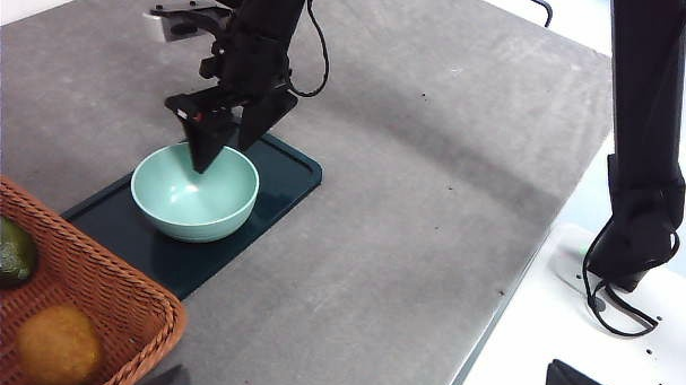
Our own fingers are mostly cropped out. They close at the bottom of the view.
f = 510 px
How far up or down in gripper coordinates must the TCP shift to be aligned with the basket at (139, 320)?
Down by 14 centimeters.
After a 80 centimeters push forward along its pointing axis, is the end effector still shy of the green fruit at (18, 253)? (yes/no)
No.
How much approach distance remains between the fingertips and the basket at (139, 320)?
29 centimeters.
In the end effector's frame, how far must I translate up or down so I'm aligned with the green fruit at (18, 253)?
Down by 8 centimeters.
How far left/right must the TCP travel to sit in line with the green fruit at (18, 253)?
Left by 30 centimeters.
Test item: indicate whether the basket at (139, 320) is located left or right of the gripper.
Left.
